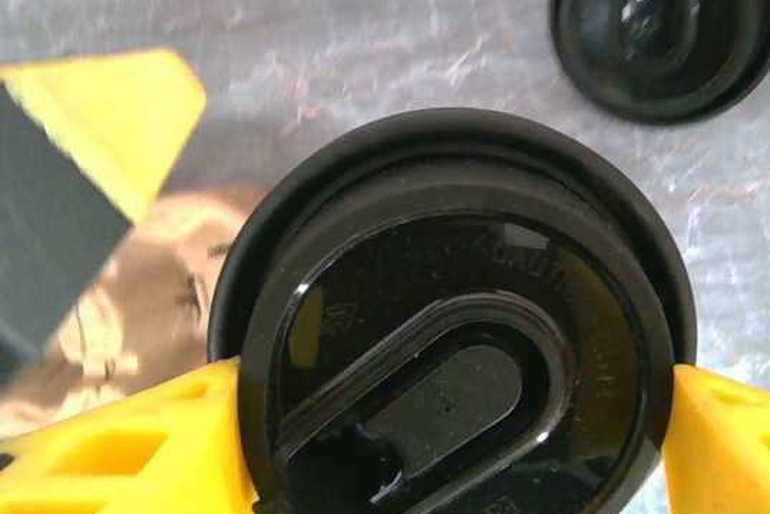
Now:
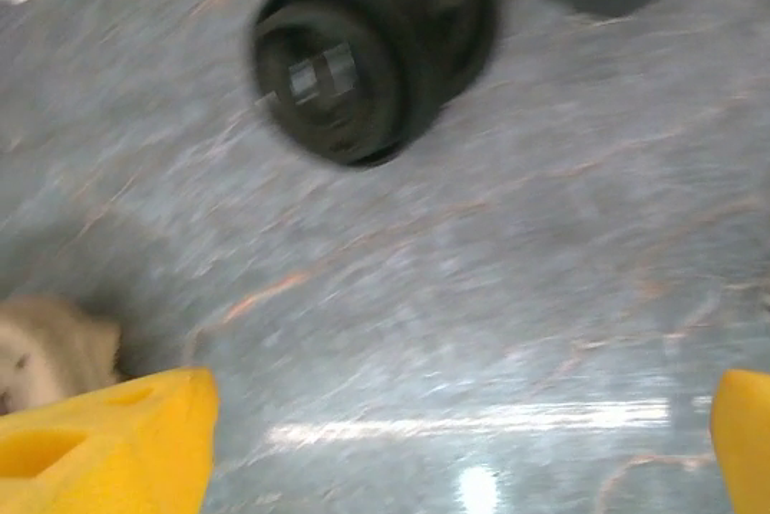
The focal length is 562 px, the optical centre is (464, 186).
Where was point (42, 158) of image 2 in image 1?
[261, 41]
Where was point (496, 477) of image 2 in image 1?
hidden
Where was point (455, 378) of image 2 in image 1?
hidden
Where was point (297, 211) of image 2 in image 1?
hidden
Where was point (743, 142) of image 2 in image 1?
out of view
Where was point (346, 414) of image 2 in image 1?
hidden
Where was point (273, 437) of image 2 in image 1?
hidden
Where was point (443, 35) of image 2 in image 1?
out of view
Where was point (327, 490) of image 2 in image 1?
hidden
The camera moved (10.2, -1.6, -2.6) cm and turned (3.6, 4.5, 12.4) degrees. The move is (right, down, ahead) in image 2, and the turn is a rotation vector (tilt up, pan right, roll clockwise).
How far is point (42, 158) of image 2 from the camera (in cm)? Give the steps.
In image 1: (261, 41)
Lens distortion: small
With the camera's turn undone = (261, 41) rotated by (-3.6, -4.5, -12.4) degrees = (189, 126)
Disparity in x = 189 - 42 = 147 px
Pixels from centre = 189 - 464 = -275 px
Depth = (focal length · move right - pixels from centre · move ahead) / disparity = (562 · 10.2 - (-275) · (-2.6)) / 147 = (5732.4 - 715) / 147 = 5017.4 / 147 = 34.1 cm
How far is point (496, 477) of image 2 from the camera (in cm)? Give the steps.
In image 1: hidden, so can't triangulate
Depth by eye ≈ 29.8 cm
